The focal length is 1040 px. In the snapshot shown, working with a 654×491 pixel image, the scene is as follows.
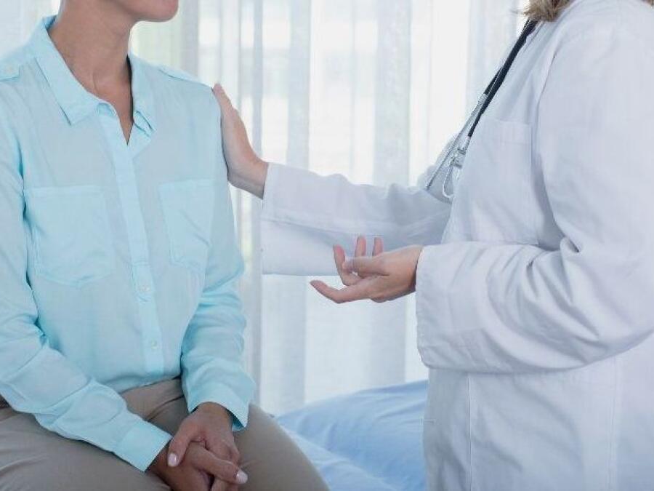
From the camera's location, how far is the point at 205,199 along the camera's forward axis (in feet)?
5.18

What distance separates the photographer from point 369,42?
290cm

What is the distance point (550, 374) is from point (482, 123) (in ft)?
1.05

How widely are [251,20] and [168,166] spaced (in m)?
1.28

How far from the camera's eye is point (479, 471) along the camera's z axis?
128 centimetres

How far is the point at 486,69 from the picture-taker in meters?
3.02

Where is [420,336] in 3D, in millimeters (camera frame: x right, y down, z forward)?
(115, 112, 1284)

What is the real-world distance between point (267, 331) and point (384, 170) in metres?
0.56

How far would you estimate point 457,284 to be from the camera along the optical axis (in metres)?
1.24

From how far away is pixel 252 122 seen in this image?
2.77m

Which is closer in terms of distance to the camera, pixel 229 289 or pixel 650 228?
pixel 650 228

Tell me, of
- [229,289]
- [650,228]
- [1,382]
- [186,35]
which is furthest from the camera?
[186,35]

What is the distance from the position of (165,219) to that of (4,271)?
0.82ft

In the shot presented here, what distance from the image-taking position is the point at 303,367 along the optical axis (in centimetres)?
294

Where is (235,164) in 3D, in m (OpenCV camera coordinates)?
(-0.14, -0.13, 1.66)

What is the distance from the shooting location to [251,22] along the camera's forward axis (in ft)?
8.97

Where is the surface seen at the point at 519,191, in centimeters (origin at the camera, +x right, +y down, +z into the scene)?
(23, -6, 125)

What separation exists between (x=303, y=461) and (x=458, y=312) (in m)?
0.35

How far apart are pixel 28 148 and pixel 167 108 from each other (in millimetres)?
239

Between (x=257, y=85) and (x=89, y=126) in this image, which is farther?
(x=257, y=85)

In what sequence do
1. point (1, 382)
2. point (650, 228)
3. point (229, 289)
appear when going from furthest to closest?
point (229, 289), point (1, 382), point (650, 228)

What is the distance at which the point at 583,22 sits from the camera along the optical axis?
1.20 m

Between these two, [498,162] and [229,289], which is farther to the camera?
[229,289]
